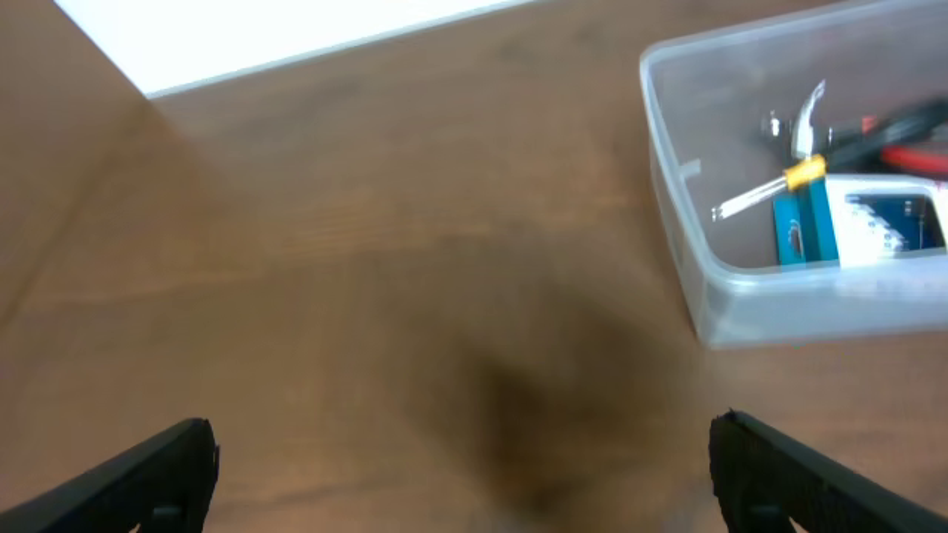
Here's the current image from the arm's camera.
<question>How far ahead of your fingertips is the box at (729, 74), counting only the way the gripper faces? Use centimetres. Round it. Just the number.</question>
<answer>28</answer>
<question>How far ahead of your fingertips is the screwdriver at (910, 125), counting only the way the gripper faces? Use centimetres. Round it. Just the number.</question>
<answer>24</answer>
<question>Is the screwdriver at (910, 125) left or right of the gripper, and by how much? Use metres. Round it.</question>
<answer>right 0.27</answer>
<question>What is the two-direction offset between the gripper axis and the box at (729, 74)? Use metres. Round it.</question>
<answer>right 0.17; up 0.05</answer>
